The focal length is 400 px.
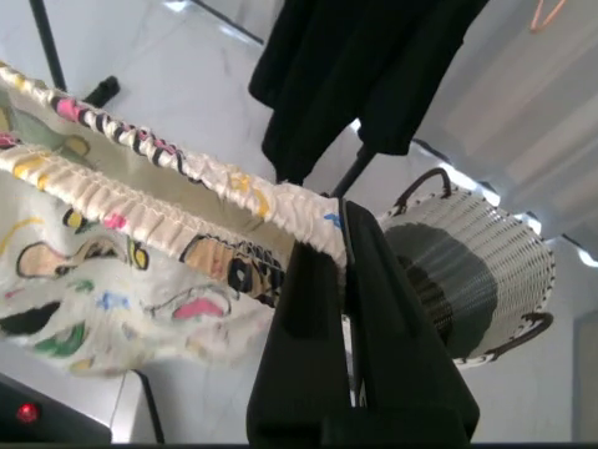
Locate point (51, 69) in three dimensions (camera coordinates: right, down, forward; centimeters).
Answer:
(-56.8, -35.6, 92.0)

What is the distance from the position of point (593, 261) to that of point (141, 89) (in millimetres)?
1707

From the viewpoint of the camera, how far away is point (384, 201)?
1.322 m

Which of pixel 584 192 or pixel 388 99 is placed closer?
pixel 388 99

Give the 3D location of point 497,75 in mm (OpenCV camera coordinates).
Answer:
(566, -425, 1146)

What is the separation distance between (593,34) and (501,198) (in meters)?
0.619

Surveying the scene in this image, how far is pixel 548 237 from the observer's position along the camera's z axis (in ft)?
4.706

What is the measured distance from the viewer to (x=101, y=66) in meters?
1.229

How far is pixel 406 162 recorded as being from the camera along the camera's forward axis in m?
1.436

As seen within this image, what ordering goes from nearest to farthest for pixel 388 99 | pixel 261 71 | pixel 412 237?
pixel 388 99 → pixel 261 71 → pixel 412 237

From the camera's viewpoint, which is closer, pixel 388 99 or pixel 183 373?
pixel 388 99

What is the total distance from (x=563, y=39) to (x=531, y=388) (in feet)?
3.172

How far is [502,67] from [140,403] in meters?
1.202

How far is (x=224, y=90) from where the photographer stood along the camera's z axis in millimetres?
1331

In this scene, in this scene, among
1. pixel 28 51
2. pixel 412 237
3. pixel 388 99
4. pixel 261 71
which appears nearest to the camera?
pixel 388 99

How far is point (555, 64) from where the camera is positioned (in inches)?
41.58

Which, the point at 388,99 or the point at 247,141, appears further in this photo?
the point at 247,141

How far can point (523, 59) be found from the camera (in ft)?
3.551

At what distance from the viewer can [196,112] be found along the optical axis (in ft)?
4.122

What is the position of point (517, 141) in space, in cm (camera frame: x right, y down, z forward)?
(69.6, -26.4, 128.1)

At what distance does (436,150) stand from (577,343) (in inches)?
31.32

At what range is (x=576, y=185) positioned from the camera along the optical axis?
1.276 meters

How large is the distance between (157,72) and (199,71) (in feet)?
0.442
